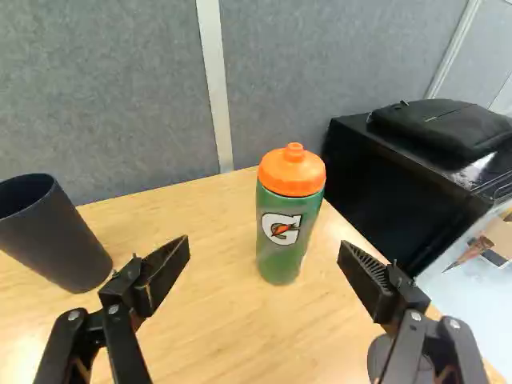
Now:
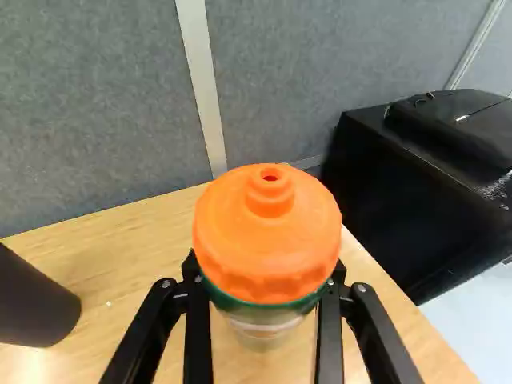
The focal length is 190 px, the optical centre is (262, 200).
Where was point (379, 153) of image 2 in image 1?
[363, 150]
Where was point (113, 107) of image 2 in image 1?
[145, 107]
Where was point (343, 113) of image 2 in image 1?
[332, 119]
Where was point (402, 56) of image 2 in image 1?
[381, 72]
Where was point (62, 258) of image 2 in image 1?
[95, 229]
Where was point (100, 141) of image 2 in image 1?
[132, 134]
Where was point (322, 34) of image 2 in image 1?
[312, 54]
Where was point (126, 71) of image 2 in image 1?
[158, 79]
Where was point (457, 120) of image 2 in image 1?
[426, 121]
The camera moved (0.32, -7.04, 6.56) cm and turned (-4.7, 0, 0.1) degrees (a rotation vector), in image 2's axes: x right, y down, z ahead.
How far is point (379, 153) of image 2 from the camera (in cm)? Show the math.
Match in image 1: (363, 150)
Lens distortion: small
Without the rotation = (363, 150) rotated by (4.7, 0, -0.1) degrees = (365, 133)
Parallax in y = 133 − 153 = -20 px
Pixels from centre = 133 − 200 = -67 px
Depth = (focal length × move down − pixels from centre × move ahead) / parallax = (190 × (-7.04) − (-67) × 6.56) / (-20) = (-1337.6 − (-439.52)) / (-20) = -898.08 / (-20) = 44.9 cm
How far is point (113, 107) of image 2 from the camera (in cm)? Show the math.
Match in image 1: (145, 107)
Lens distortion: small
Without the rotation = (145, 107) rotated by (4.7, 0, -0.1) degrees = (140, 87)
Parallax in x = 140 − 113 = 27 px
Pixels from centre = 140 − 262 = -122 px
Depth = (focal length × move right − pixels from centre × move ahead) / parallax = (190 × 0.32 − (-122) × 6.56) / 27 = (60.8 − (-800.32)) / 27 = 861.12 / 27 = 31.9 cm
